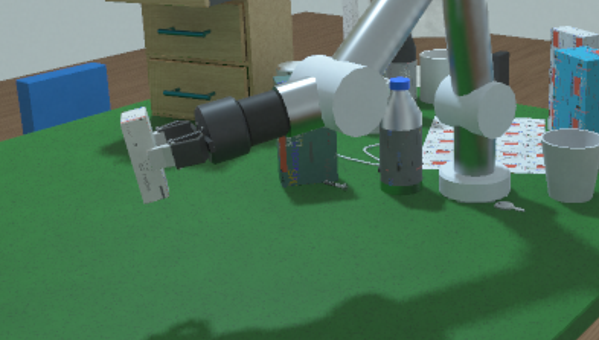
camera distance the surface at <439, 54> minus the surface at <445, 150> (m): 0.31
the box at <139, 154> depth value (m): 0.94
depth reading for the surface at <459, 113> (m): 1.24
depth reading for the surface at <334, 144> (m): 1.36
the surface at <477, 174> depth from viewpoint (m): 1.27
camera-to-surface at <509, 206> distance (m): 1.24
